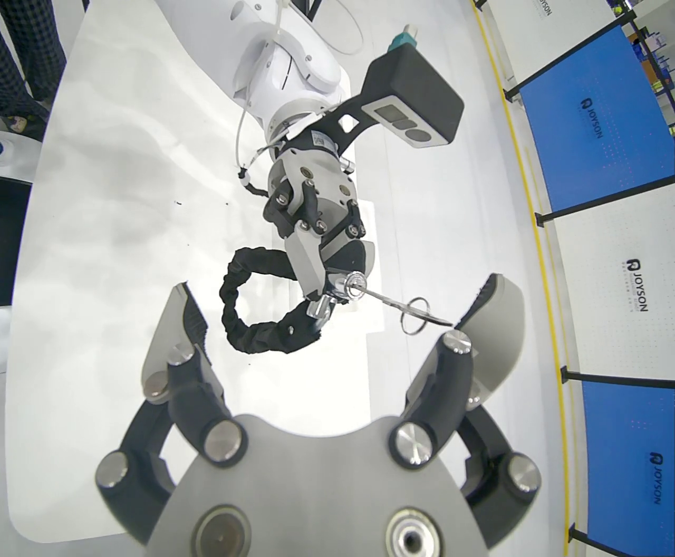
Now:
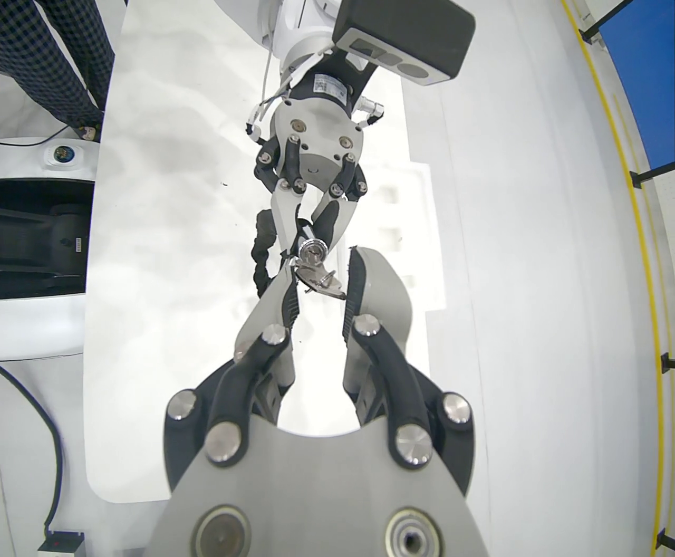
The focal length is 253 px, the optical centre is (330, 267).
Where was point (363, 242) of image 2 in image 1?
hidden
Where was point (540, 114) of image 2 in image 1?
[466, 159]
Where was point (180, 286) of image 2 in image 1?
[122, 306]
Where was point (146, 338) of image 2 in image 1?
[81, 361]
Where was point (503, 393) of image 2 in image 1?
hidden
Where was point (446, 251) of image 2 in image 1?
[384, 273]
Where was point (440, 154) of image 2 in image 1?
[382, 185]
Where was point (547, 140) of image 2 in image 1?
[470, 181]
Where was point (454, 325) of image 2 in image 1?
[389, 341]
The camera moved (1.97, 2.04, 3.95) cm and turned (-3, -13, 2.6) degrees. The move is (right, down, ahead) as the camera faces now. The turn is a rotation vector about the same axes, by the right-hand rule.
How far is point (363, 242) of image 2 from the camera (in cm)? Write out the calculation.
Same point in image 1: hidden, so can't triangulate
Estimated depth ~ 46.7 cm
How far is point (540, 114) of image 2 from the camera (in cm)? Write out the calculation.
Same point in image 1: (466, 159)
Lens distortion: too large to triangulate
Estimated depth ~ 156.9 cm
